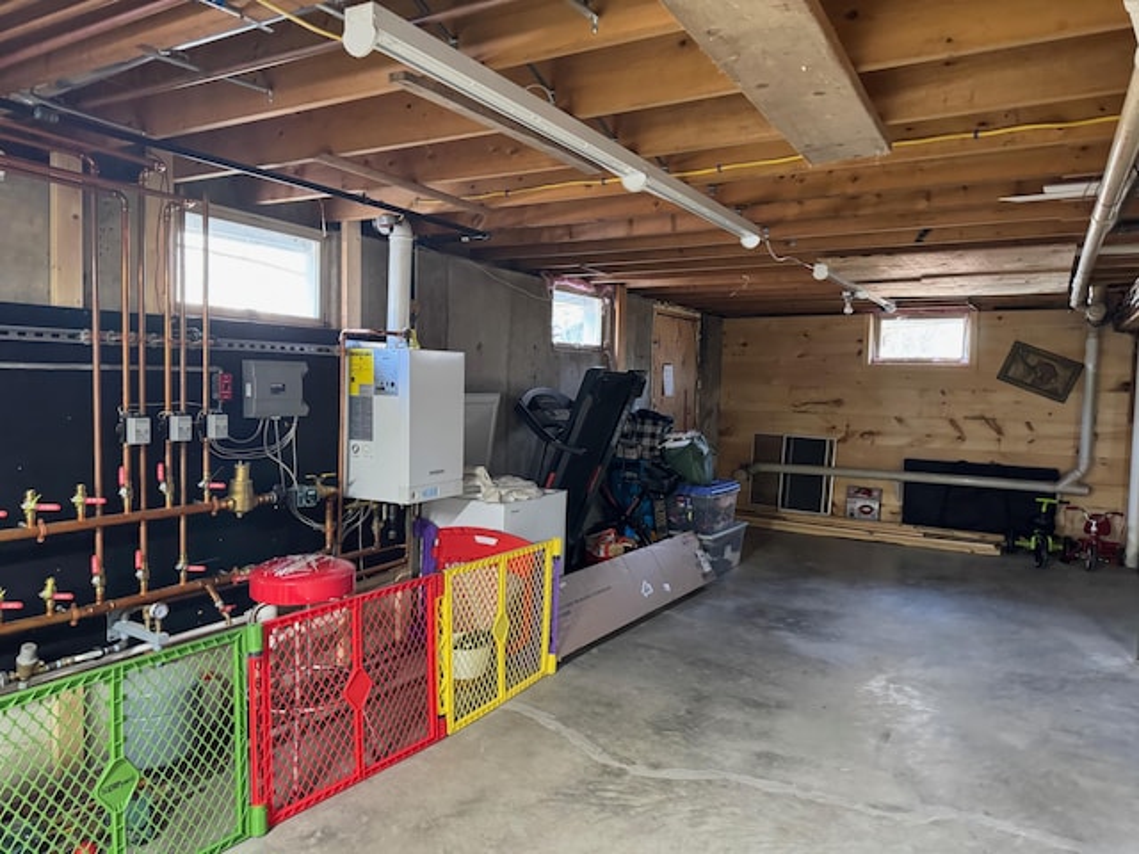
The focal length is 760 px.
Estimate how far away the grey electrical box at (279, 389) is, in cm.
339.8
